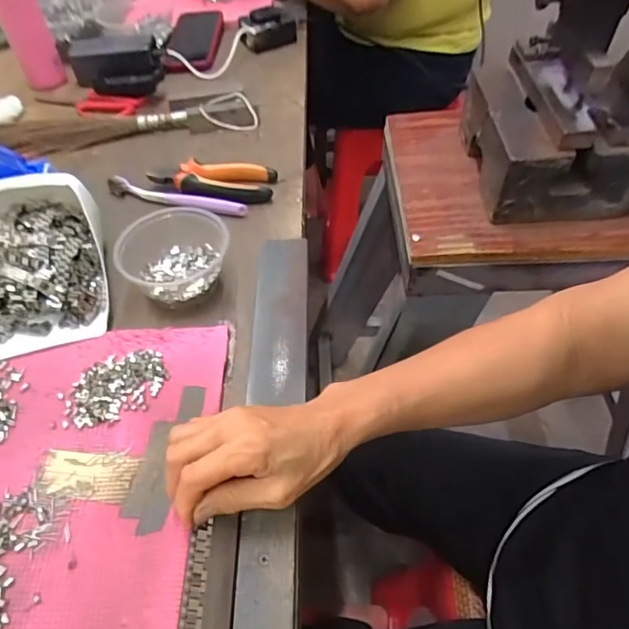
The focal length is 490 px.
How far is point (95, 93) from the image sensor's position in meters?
0.728

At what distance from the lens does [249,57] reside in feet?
2.702

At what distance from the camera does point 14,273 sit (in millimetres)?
438

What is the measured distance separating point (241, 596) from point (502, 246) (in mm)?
445

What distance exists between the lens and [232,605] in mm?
289

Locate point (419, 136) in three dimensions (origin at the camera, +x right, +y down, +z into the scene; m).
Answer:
(0.140, -0.241, 0.726)

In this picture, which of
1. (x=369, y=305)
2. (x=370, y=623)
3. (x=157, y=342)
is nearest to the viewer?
(x=157, y=342)

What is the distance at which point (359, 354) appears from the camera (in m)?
1.260

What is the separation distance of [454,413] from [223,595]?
207 millimetres

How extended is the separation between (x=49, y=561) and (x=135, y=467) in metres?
0.084

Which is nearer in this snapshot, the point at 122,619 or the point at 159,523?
the point at 122,619

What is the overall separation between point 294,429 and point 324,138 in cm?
143.1

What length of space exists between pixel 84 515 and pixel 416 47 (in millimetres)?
1052

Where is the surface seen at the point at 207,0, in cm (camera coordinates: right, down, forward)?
(-20.0, -56.6, 94.6)

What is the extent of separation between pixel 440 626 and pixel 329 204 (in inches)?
44.89

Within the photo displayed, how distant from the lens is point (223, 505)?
304 millimetres

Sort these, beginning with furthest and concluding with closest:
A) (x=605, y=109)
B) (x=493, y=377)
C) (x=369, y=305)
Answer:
(x=369, y=305)
(x=605, y=109)
(x=493, y=377)

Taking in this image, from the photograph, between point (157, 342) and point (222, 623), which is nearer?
point (222, 623)

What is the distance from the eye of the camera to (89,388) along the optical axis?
39.2cm

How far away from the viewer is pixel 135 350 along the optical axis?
16.64 inches

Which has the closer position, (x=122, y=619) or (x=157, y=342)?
(x=122, y=619)

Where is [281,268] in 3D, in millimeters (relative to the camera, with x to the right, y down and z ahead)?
(-34, -43, 492)

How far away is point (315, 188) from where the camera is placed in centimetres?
139.2
